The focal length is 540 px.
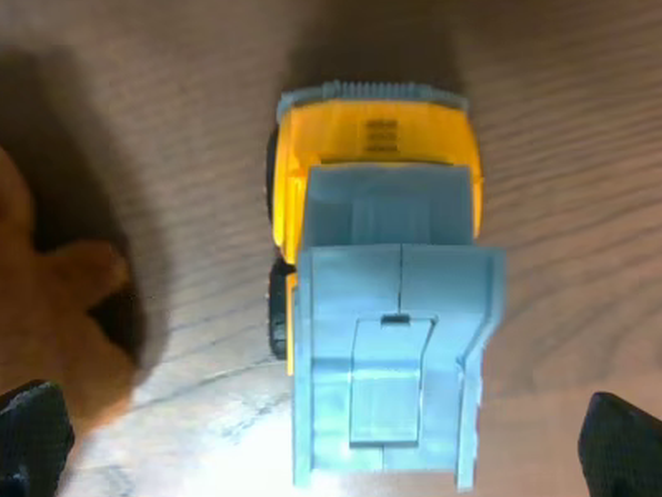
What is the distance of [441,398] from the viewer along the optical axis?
0.440ft

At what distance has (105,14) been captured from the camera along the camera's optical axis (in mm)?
171

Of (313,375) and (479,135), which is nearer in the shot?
(313,375)

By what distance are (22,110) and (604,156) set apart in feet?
0.65

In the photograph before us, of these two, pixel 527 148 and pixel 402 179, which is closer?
pixel 402 179

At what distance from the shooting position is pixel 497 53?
0.18 metres

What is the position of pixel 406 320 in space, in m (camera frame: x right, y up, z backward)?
(0.016, -0.015, -0.117)

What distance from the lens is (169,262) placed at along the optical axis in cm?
18.9

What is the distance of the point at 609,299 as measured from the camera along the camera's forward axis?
0.643 ft

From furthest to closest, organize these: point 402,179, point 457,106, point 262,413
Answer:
1. point 262,413
2. point 457,106
3. point 402,179

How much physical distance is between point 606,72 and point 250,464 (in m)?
0.19

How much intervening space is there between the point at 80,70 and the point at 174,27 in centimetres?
3.5

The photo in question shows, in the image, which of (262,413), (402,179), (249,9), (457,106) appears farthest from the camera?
(262,413)

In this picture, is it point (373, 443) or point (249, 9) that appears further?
point (249, 9)

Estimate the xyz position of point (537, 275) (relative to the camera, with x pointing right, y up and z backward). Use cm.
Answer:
(7.3, -1.0, -19.4)

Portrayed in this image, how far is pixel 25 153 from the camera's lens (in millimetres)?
180

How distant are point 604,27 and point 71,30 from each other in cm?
17.6

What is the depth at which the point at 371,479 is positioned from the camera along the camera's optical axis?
0.21 m

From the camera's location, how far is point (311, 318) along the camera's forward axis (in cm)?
11.8

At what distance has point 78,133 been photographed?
179mm

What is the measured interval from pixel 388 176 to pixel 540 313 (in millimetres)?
107

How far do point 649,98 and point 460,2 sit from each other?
7.2 centimetres

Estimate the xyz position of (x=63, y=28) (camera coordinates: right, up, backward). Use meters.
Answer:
(-0.088, 0.072, -0.172)
